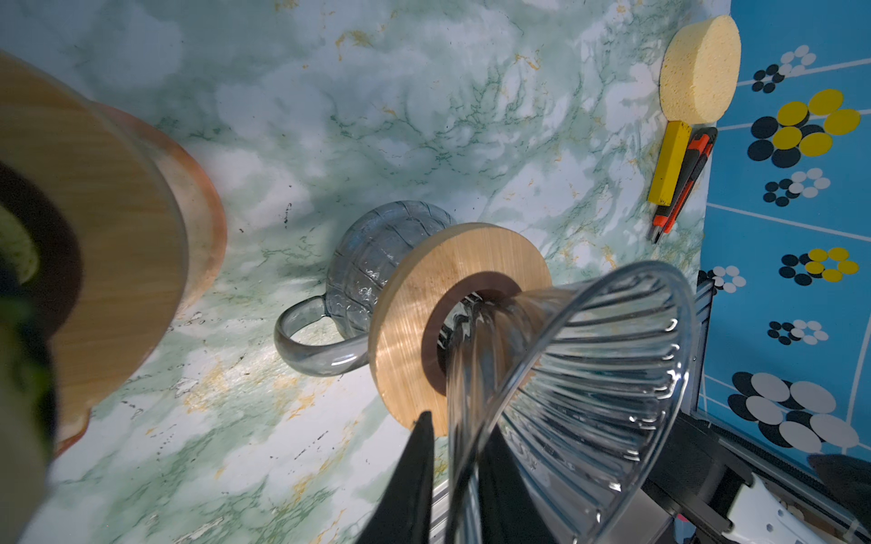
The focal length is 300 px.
1. Where is the yellow block seen at (x=676, y=140) vertically relative to where my hand is pointing, in the wrist camera image? [centimeters]
3.6cm up.
2. Where is the yellow sponge seen at (x=703, y=53) vertically relative to where my hand is pointing, in the wrist camera image? [centimeters]
11.8cm up.
3. Sideways move to line up with the yellow sponge seen at (x=703, y=53), please. [centimeters]
26.2cm to the right.
4. How far left/right must the TCP travel to sit in line with the yellow block seen at (x=676, y=140)? [centimeters]
26.6cm to the right.
